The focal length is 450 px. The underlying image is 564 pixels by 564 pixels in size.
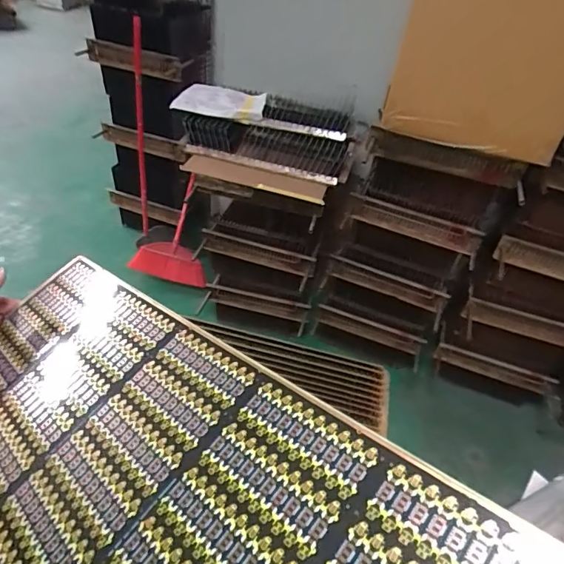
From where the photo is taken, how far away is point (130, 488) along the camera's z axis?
33.0 cm

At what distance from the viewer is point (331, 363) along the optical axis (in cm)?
80.6

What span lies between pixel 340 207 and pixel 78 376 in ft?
3.626

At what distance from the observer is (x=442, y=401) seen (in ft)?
6.074

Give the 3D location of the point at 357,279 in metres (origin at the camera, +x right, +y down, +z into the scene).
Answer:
(0.264, -0.009, 1.574)

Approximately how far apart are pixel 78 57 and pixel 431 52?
141.8 centimetres

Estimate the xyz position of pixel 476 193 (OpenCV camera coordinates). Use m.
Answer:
(0.561, -0.256, 1.297)

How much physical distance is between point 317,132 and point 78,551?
1.285 m

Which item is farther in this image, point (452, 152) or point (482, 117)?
point (452, 152)

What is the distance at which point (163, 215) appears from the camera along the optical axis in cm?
213.3

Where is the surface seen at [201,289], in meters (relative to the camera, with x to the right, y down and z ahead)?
(-0.329, 0.032, 1.837)

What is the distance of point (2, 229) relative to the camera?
213.2 centimetres

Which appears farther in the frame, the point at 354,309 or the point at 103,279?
the point at 354,309

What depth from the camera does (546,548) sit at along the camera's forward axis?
8.70 inches

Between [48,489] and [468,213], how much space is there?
4.256 feet

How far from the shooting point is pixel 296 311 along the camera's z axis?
175.4 cm

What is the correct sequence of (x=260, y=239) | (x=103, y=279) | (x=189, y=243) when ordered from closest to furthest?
1. (x=103, y=279)
2. (x=260, y=239)
3. (x=189, y=243)

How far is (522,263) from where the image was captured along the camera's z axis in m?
1.369

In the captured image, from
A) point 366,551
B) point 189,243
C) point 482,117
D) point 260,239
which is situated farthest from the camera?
point 189,243

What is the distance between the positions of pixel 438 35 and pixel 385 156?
0.393 metres

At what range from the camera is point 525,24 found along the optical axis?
2.781 feet

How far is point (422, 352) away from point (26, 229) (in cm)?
183.8

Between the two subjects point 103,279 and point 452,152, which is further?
point 452,152
